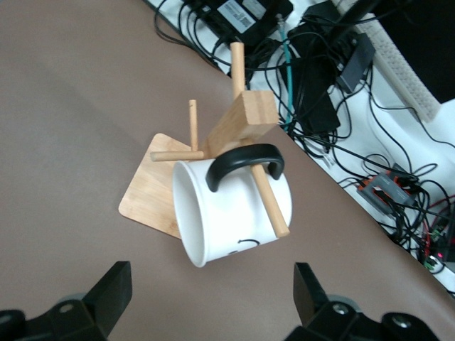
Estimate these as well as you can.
Question: Please check if the fingers are aligned to the cup at [223, 220] within 1cm.
a) Yes
b) No
Answer: b

Question: If you want to line up with the dark handle at [253, 154], is it a left or a right move?
a) right
b) left
Answer: a

Question: How deep is the dark handle at [253, 154] relative to the fingertips, in the gripper's pointing direction?
a) 2.6cm
b) 4.2cm
Answer: b

